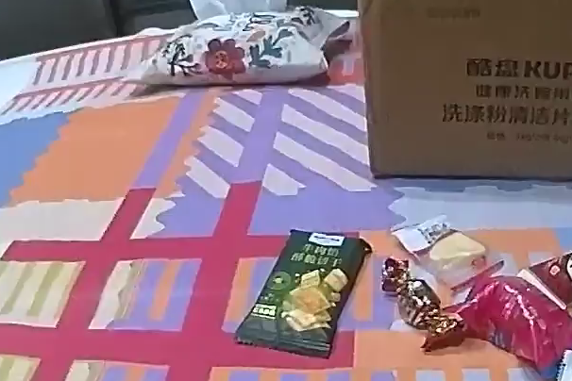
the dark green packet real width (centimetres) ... 5
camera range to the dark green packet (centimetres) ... 33
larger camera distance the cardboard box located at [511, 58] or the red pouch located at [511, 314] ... cardboard box
